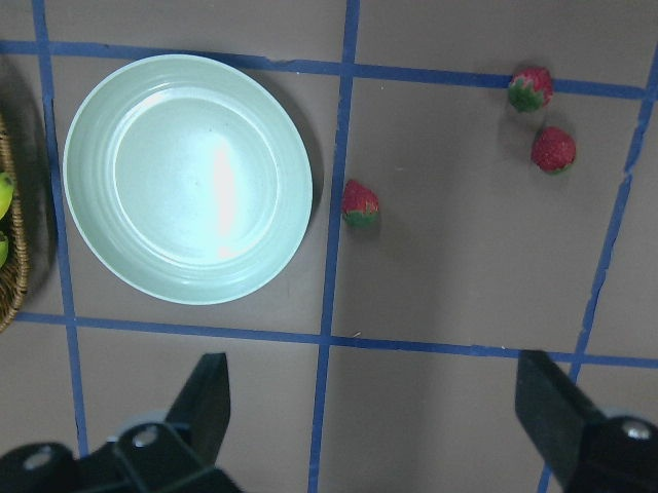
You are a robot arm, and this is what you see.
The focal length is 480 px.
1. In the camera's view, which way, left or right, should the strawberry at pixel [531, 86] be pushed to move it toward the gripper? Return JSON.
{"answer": "left"}
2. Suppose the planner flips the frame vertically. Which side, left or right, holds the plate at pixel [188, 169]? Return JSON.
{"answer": "left"}
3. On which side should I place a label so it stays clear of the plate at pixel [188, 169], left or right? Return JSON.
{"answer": "right"}
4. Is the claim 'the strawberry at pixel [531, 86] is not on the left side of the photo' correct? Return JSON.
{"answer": "yes"}
